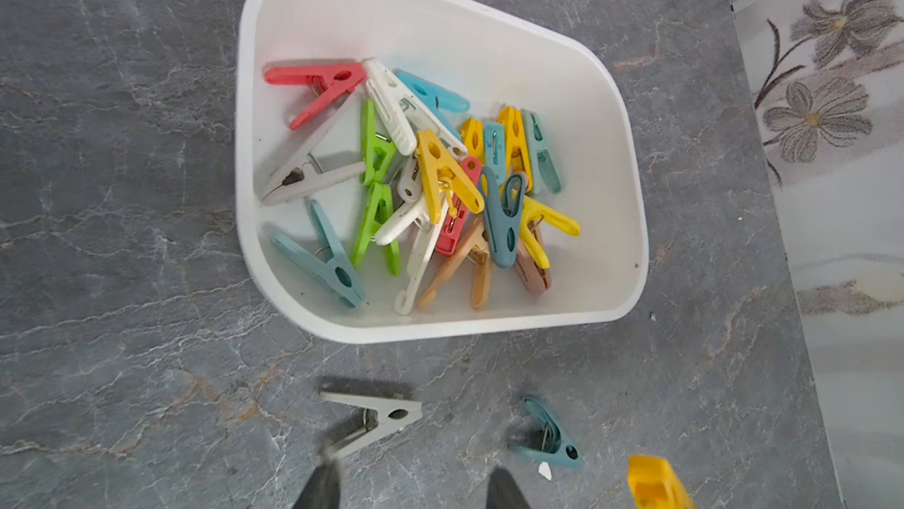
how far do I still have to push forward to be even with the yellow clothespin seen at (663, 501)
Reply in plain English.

Looks like 3.1 cm.

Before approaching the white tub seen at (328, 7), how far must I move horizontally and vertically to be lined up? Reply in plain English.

Shift it 3.9 cm left and 8.0 cm up.

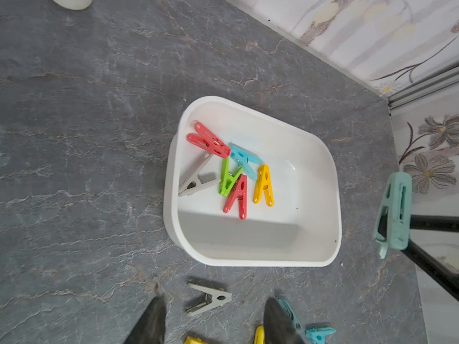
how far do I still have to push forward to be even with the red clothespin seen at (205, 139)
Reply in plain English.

Looks like 20.3 cm.

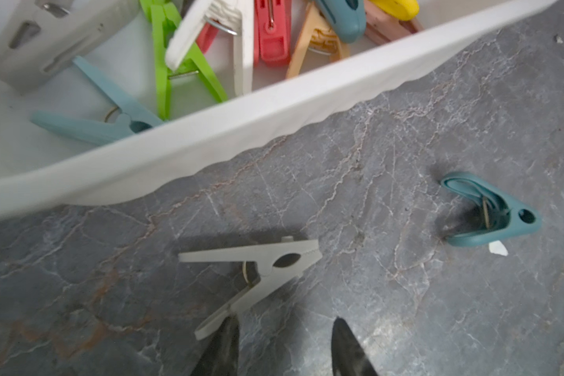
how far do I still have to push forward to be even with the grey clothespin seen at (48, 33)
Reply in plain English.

Looks like 4.7 cm.

